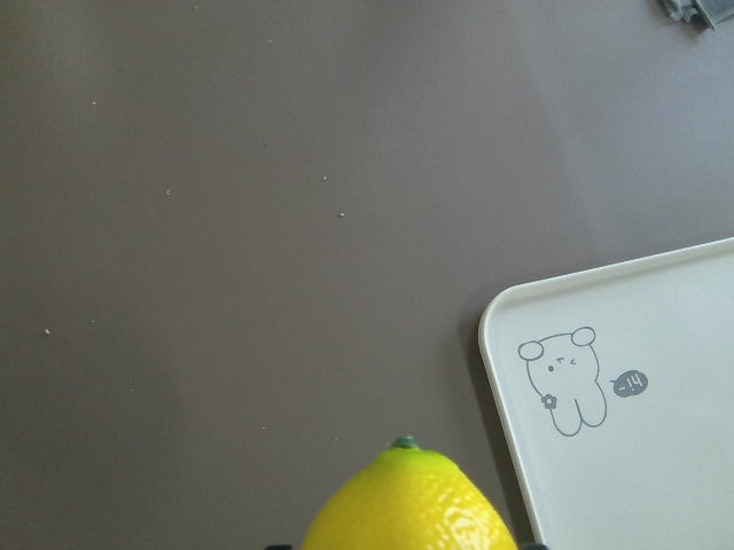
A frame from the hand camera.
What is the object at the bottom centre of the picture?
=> It is a yellow lemon with a green tip.
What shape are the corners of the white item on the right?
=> Rounded
what is distance of pixel (x=138, y=89) to the camera
=> 32.1 centimetres
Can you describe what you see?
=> I see a yellow lemon at the bottom of a grey-brown surface, with a white tray on the right that has a cartoon animal drawn on it.
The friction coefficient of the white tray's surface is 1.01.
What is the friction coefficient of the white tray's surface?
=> 1.01
